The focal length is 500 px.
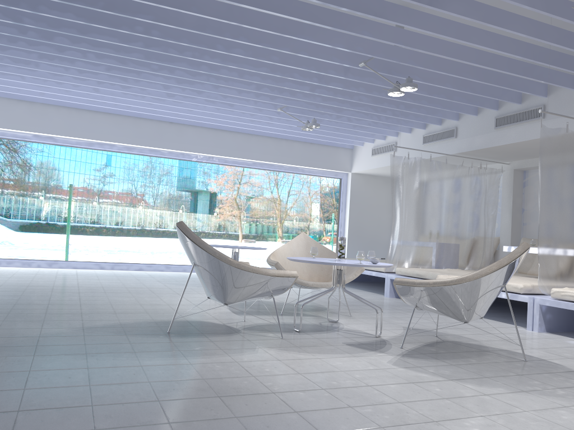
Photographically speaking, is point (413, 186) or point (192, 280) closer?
point (413, 186)

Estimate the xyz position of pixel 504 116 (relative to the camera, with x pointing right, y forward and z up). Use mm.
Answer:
(2690, 6139, 1215)

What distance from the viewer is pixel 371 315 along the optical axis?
15.5 ft

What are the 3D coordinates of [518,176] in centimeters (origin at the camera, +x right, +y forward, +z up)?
(338, 725, 57)

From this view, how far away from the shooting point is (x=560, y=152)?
457 cm

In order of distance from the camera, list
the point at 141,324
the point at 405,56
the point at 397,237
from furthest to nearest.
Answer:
the point at 397,237
the point at 405,56
the point at 141,324

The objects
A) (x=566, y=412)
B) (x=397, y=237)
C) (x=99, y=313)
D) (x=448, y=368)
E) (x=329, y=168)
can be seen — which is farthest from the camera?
(x=329, y=168)

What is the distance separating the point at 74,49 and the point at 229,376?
431cm

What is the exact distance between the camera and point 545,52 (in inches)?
182

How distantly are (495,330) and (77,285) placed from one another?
4400mm

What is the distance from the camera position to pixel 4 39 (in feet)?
16.5

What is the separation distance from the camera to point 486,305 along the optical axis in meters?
3.27

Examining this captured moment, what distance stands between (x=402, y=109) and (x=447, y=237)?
6.14 ft

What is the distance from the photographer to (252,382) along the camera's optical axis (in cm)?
234

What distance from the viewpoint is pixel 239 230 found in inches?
410

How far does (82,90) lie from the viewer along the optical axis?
6602mm

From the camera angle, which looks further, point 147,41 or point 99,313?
point 147,41

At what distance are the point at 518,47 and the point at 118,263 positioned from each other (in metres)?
6.31

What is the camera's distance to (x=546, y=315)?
438 centimetres

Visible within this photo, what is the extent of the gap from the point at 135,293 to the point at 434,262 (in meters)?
3.85

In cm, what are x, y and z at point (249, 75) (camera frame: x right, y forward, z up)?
(-43, 569, 160)

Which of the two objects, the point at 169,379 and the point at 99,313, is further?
the point at 99,313

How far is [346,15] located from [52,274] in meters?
5.08
